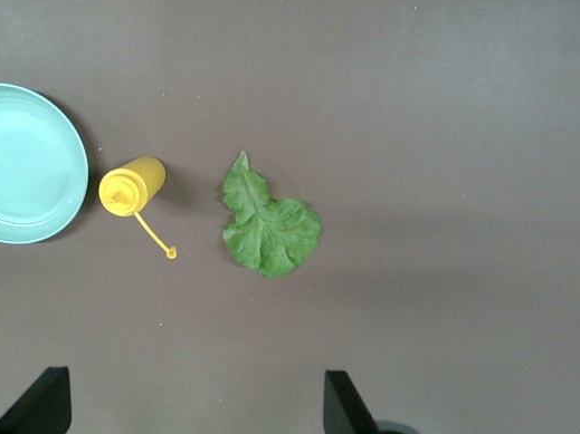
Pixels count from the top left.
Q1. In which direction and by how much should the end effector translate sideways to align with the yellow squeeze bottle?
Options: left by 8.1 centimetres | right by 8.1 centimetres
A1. left by 8.1 centimetres

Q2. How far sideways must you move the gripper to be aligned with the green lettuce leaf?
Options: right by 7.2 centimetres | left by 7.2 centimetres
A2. right by 7.2 centimetres

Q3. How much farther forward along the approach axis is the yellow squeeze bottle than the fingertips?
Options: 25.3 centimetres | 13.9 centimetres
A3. 25.3 centimetres

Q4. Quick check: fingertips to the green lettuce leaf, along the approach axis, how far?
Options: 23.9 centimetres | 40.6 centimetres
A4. 40.6 centimetres

